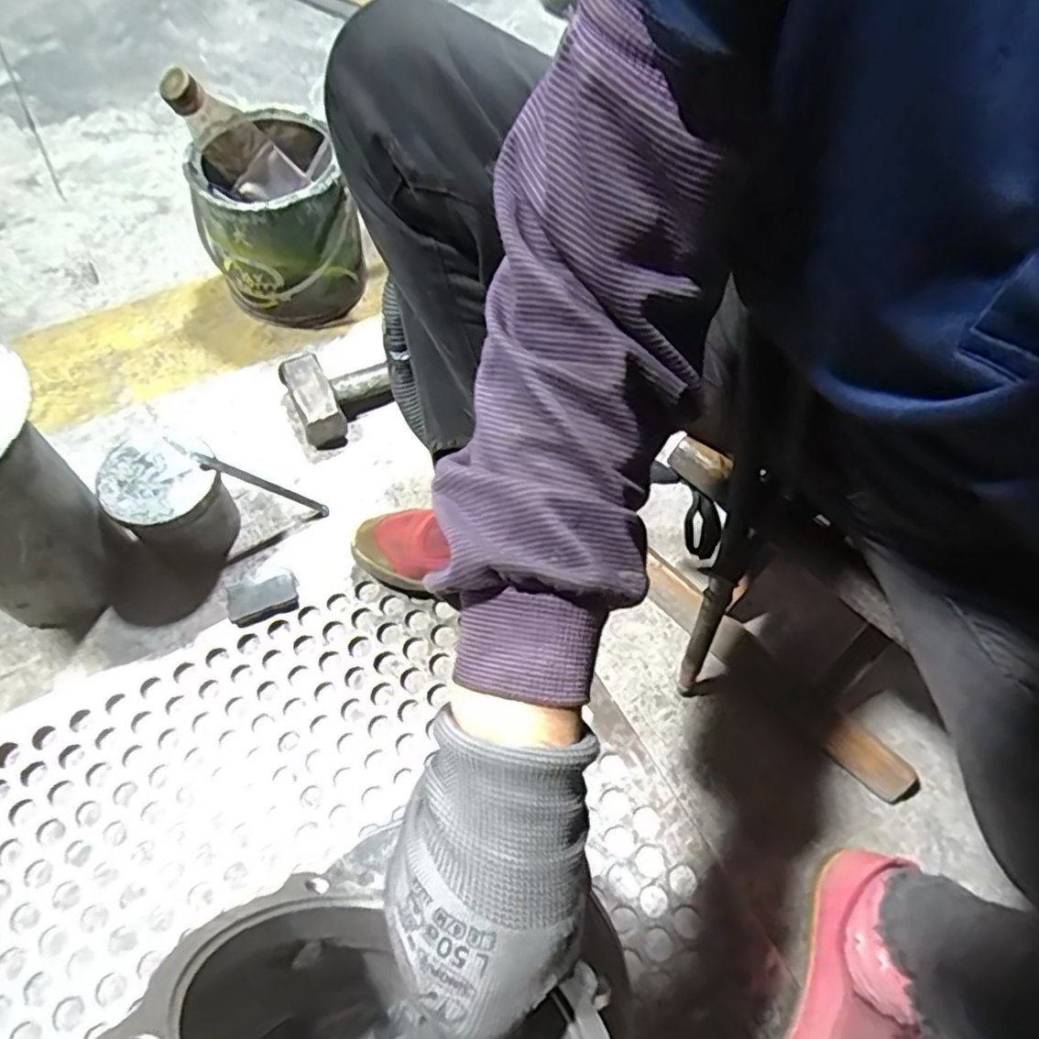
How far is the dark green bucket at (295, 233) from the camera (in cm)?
70.6
